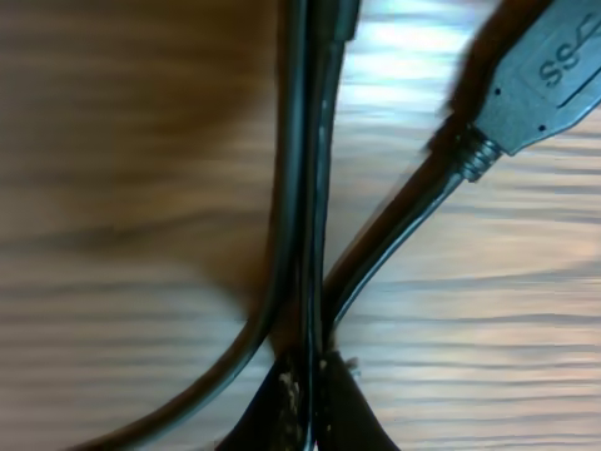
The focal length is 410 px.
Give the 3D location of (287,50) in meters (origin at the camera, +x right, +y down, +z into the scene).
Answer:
(-0.002, -0.026, 0.061)

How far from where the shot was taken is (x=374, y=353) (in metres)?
0.096

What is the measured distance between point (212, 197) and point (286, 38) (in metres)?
0.030

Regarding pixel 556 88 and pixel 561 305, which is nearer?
pixel 556 88

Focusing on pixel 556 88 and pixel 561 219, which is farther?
pixel 561 219

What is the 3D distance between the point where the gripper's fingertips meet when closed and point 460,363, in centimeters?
3.8

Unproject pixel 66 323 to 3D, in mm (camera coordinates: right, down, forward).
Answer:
(-49, 21, 87)

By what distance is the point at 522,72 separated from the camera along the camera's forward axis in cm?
6.0

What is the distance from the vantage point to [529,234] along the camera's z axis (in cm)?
8.2

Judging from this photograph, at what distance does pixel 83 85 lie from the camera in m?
0.064

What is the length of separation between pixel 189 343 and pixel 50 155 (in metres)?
0.047

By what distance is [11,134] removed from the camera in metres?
0.067

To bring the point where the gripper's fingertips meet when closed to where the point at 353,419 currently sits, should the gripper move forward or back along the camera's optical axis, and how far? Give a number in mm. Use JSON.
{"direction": "back", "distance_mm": 33}

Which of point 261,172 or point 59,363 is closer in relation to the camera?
point 261,172

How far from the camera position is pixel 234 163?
0.071 metres

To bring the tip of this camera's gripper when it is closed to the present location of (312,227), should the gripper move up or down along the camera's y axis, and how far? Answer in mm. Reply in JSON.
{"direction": "up", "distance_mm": 34}

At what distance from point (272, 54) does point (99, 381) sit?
83mm

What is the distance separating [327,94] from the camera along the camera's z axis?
0.064 m

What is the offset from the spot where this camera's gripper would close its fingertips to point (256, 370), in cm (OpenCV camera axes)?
(-1.3, 0.0, 0.1)

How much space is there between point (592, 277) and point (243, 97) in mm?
85

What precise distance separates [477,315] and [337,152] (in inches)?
2.08

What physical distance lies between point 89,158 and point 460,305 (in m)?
0.080

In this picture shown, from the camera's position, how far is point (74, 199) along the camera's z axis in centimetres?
7.4

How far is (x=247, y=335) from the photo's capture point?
0.090 meters

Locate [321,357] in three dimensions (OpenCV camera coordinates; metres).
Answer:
(0.005, 0.028, 0.087)
